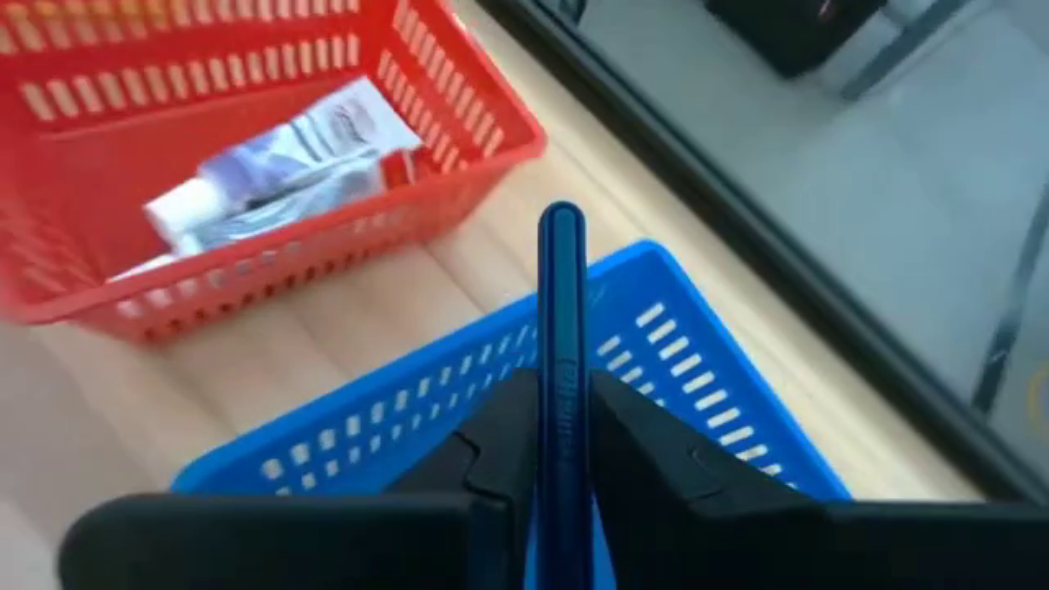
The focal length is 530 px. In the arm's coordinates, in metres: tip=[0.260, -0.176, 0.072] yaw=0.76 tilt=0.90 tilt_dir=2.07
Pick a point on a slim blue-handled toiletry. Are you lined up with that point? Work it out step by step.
Slim blue-handled toiletry: at (561, 328)
Where the gripper would land if lowered vertically: (470, 471)
Offset right in the picture: about -0.007 m (measured in the arm's xy plane; from this camera angle, the point appears right of the landing spot)
Offset up in the picture: about 0.007 m
Picture right, in the arm's axes = (cos(yaw), sin(yaw)) = (cos(0.76), sin(0.76)) = (0.725, 0.689)
Picture up, in the arm's axes = (-sin(yaw), cos(yaw)) = (-0.689, 0.725)
Move = offset right * picture right + offset up * picture up = -0.007 * (0.725, 0.689) + 0.007 * (-0.689, 0.725) = (-0.010, 0.000) m
New position = tip + move = (0.260, -0.176) + (-0.010, 0.000) = (0.250, -0.176) m
Distance to move = sqrt((-0.010)^2 + 0.000^2) = 0.010 m
Lined up (within 0.02 m)? 0.010 < 0.02, so yes
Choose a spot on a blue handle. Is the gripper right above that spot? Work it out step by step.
Blue handle: at (561, 395)
Where the gripper would land if lowered vertically: (470, 471)
Offset right in the picture: about -0.008 m (measured in the arm's xy plane; from this camera angle, the point appears right of the landing spot)
Offset up in the picture: about -0.007 m (measured in the arm's xy plane; from this camera angle, the point appears above the landing spot)
Picture right, in the arm's axes = (cos(yaw), sin(yaw)) = (cos(0.76), sin(0.76)) = (0.725, 0.689)
Picture up, in the arm's axes = (-sin(yaw), cos(yaw)) = (-0.689, 0.725)
Move = offset right * picture right + offset up * picture up = -0.008 * (0.725, 0.689) + (-0.007) * (-0.689, 0.725) = (-0.001, -0.011) m
New position = tip + move = (0.260, -0.176) + (-0.001, -0.011) = (0.259, -0.187) m
Distance to move = sqrt((-0.001)^2 + (-0.011)^2) = 0.011 m
Lined up (within 0.02 m)? 0.011 < 0.02, so yes
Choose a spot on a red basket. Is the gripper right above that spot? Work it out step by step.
Red basket: at (245, 99)
Where the gripper would land if lowered vertically: (470, 471)
Offset right in the picture: about -0.104 m
Offset up in the picture: about 0.140 m
Picture right, in the arm's axes = (cos(yaw), sin(yaw)) = (cos(0.76), sin(0.76)) = (0.725, 0.689)
Picture up, in the arm's axes = (-sin(yaw), cos(yaw)) = (-0.689, 0.725)
Move = offset right * picture right + offset up * picture up = -0.104 * (0.725, 0.689) + 0.140 * (-0.689, 0.725) = (-0.172, 0.030) m
New position = tip + move = (0.260, -0.176) + (-0.172, 0.030) = (0.088, -0.146) m
Distance to move = sqrt((-0.172)^2 + 0.030^2) = 0.175 m
Lined up (within 0.02 m)? 0.175 >= 0.02, so no
